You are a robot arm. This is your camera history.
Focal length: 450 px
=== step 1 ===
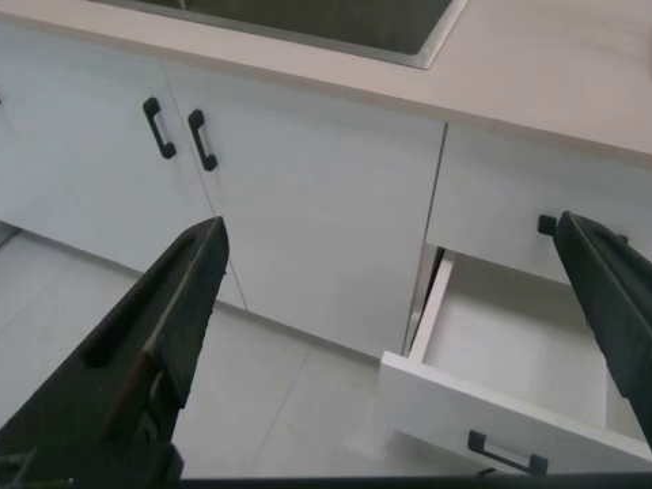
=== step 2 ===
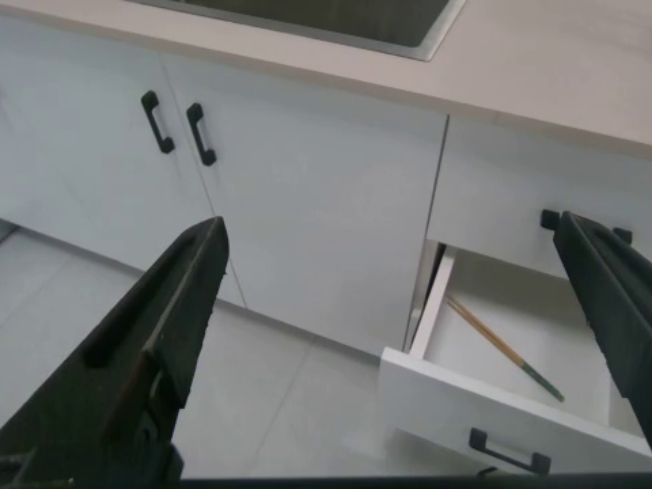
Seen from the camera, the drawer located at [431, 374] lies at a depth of 49.7cm.
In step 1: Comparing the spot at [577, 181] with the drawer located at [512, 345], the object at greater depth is the drawer located at [512, 345].
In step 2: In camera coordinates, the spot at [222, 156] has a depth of 67.7cm.
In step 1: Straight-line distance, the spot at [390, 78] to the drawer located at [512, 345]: 47.2cm.
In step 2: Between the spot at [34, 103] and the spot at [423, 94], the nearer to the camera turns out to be the spot at [423, 94].
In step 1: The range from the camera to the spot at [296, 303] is 91.2cm.
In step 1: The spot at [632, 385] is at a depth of 9.1cm.
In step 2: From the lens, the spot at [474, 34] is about 55.6cm away.
